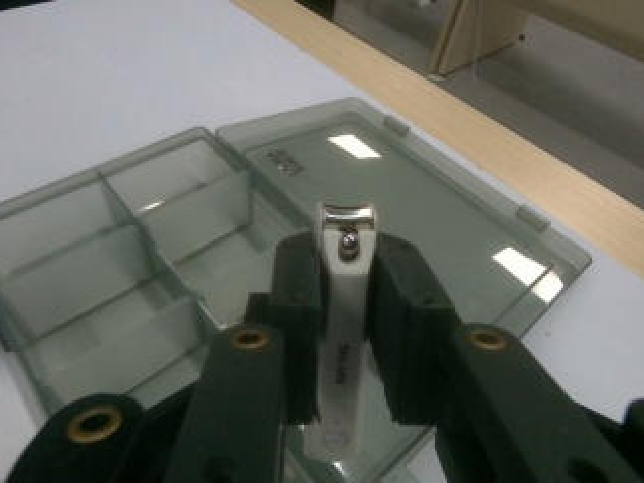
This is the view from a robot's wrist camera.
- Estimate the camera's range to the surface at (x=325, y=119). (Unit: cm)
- 32.0 centimeters
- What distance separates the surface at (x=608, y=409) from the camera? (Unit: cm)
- 22.0 centimeters
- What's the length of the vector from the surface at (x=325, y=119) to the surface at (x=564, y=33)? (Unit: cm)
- 234.5 centimeters
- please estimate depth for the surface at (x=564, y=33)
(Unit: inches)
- 84.3 inches
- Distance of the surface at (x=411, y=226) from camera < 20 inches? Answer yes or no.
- yes
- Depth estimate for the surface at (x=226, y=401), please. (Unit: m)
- 0.054 meters
